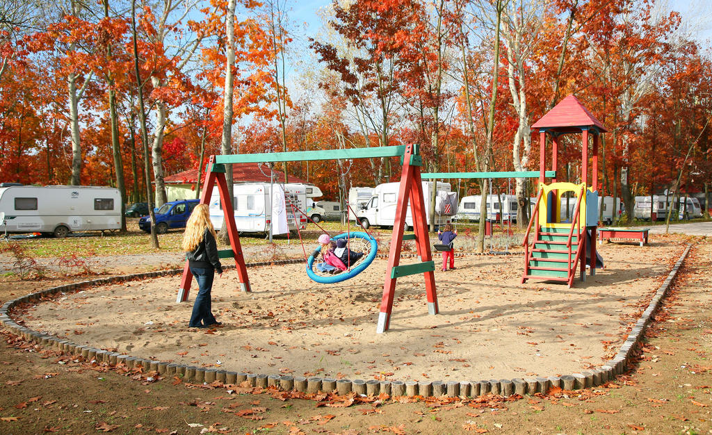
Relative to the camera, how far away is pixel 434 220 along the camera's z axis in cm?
2427

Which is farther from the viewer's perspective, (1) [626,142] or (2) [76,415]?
(1) [626,142]

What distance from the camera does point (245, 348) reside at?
583 cm

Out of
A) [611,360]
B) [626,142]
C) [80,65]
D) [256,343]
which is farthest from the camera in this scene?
[626,142]

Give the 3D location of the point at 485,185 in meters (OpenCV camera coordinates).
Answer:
(4.06, -0.99, 15.66)

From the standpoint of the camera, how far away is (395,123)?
1352 inches

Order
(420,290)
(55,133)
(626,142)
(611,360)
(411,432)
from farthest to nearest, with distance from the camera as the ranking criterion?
(55,133) > (626,142) > (420,290) > (611,360) > (411,432)

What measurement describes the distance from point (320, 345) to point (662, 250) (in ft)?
51.9

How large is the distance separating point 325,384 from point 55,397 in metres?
2.34

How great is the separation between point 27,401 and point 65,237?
808 inches

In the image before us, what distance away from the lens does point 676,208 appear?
40.9m

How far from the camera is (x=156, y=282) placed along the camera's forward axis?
34.2 feet

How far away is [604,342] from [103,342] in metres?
6.02

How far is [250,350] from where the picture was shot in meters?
5.75

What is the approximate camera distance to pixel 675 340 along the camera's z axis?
6.19m

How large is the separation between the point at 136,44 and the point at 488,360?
1469 centimetres

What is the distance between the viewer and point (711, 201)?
56.0m

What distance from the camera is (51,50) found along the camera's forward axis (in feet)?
53.0

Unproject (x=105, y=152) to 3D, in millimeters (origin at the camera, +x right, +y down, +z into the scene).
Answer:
(-22435, -5819, 44750)

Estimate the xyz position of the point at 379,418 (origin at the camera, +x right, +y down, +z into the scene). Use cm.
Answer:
(19, 159, 395)

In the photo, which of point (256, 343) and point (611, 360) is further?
point (256, 343)

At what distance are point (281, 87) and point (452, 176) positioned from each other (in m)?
14.6

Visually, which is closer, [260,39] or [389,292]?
[389,292]
